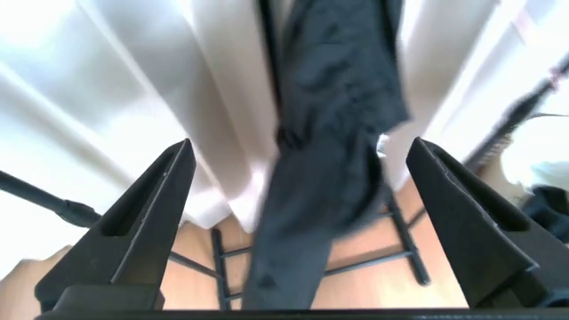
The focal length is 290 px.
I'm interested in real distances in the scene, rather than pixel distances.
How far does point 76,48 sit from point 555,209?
3.932 ft

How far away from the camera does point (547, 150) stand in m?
1.102

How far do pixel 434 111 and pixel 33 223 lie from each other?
1.288 meters

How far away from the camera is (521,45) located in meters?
0.621

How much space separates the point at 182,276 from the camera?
119.4 cm

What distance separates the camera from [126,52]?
0.448 m

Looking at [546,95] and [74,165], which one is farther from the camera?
[74,165]

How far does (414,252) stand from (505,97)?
630mm

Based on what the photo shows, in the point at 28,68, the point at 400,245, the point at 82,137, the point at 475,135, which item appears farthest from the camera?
the point at 400,245

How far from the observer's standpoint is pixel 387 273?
3.609ft

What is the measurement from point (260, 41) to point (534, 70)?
663mm

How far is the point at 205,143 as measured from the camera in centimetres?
69.3

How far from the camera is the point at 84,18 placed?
1.279ft

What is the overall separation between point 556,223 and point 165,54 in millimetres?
1109

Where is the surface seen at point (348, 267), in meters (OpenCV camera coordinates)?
(0.260, 0.413, 1.130)

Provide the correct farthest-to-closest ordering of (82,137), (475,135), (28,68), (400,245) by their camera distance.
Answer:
(400,245)
(475,135)
(82,137)
(28,68)

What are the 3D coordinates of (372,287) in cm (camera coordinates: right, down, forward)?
(33.7, 47.4, 108.3)

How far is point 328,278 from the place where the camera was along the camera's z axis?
1114 mm

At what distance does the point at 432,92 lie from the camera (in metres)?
0.697

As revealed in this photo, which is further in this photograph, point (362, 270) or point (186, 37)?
point (362, 270)

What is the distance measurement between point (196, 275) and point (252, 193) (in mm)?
485

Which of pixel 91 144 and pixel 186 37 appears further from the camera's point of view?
pixel 91 144

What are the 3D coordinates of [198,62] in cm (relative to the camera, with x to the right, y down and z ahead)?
(-14.7, -17.4, 51.2)
